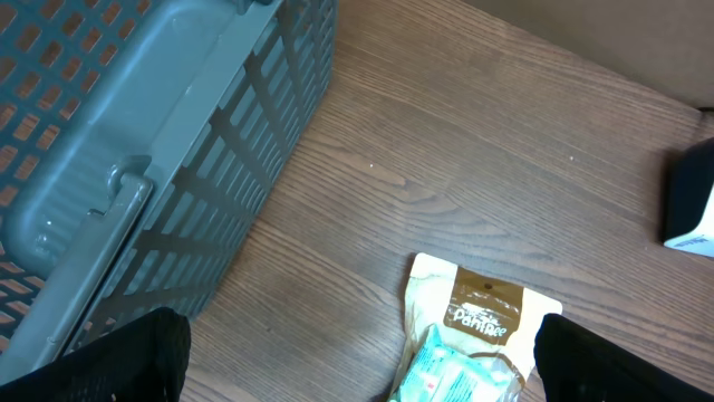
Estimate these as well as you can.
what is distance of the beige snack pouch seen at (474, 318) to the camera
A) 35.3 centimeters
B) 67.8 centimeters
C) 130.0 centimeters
A
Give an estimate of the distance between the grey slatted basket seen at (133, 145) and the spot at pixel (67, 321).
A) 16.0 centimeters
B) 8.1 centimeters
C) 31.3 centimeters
C
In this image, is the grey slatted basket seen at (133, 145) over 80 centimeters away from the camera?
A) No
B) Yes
A
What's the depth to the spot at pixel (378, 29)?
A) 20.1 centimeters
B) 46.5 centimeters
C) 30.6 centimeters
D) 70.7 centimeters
B
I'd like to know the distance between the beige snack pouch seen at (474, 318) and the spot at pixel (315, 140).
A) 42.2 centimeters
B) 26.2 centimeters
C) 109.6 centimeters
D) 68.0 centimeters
B
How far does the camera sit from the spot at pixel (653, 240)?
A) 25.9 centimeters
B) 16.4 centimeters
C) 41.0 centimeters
C
